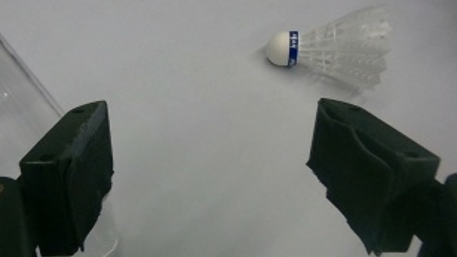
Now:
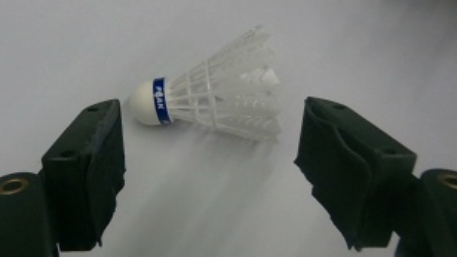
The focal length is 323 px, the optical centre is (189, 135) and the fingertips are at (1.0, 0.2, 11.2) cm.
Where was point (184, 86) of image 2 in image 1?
[311, 42]
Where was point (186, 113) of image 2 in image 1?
[308, 61]
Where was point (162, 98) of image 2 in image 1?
[295, 44]
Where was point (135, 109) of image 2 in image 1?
[272, 50]
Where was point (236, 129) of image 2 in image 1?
[345, 77]
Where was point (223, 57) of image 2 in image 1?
[345, 26]
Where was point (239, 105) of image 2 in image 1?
[352, 61]
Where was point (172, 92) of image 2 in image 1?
[301, 44]
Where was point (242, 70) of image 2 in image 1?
[361, 36]
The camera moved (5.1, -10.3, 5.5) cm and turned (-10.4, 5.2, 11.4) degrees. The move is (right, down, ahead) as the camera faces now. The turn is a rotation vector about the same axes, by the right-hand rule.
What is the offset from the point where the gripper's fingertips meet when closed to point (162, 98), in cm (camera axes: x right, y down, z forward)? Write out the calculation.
In image 1: (295, 44)
Lens distortion: small
Without the rotation = (295, 44) rotated by (10.4, -5.2, -11.4) degrees = (243, -38)
Parallax in y = -38 − 98 = -136 px
Pixels from centre = -38 − 135 = -173 px
Depth = (focal length × move down − pixels from centre × move ahead) / parallax = (323 × (-10.3) − (-173) × 5.5) / (-136) = (-3326.9 − (-951.5)) / (-136) = -2375.4 / (-136) = 17.5 cm
Right of the camera = (x − centre x) × depth / focal length = (162 − 189) × 17.5 / 323 = -1.5 cm
Down from the camera = (y − centre y) × depth / focal length = (98 − 135) × 17.5 / 323 = -2.0 cm
From the fingertips = (right, down, depth) − fingertips = (-1.5, -2.0, 17.5) − (1.0, 0.2, 11.2) = (-2.5, -2.2, 6.3) cm
Is that point where the fingertips would close? no
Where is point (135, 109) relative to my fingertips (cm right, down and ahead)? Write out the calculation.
In image 1: (272, 50)
Lens distortion: small
Without the rotation = (272, 50) rotated by (10.4, -5.2, -11.4) degrees = (221, -27)
Parallax in y = -27 − 109 = -136 px
Pixels from centre = -27 − 135 = -162 px
Depth = (focal length × move down − pixels from centre × move ahead) / parallax = (323 × (-10.3) − (-162) × 5.5) / (-136) = (-3326.9 − (-891)) / (-136) = -2435.9 / (-136) = 17.9 cm
Right of the camera = (x − centre x) × depth / focal length = (135 − 189) × 17.9 / 323 = -3.0 cm
Down from the camera = (y − centre y) × depth / focal length = (109 − 135) × 17.9 / 323 = -1.4 cm
From the fingertips = (right, down, depth) − fingertips = (-3.0, -1.4, 17.9) − (1.0, 0.2, 11.2) = (-4.0, -1.6, 6.7) cm
Is that point where the fingertips would close? no
